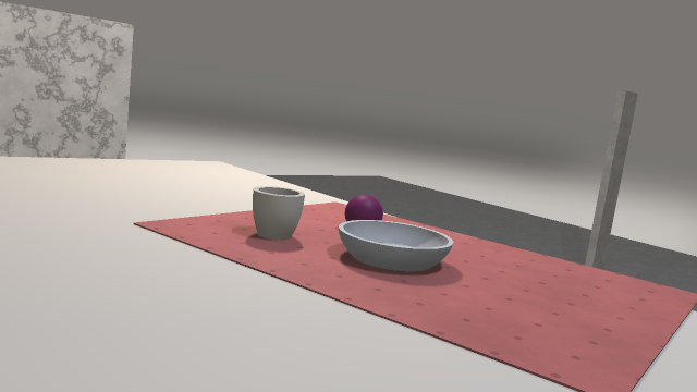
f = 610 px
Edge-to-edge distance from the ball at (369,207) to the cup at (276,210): 59 millimeters
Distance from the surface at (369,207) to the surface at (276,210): 109 millimeters
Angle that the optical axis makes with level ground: 9°
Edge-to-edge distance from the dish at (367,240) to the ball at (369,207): 28 millimeters
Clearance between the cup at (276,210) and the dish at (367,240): 41 millimeters
